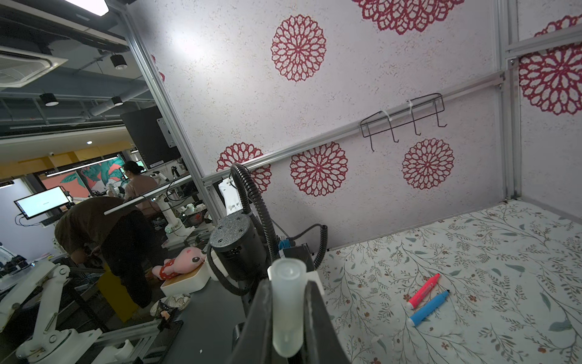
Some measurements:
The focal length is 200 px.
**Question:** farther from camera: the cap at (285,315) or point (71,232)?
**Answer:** Point (71,232).

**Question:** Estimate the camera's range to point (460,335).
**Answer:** 15.3 in.

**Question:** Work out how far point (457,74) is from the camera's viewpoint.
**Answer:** 24.4 in.

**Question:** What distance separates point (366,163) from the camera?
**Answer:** 28.3 in.

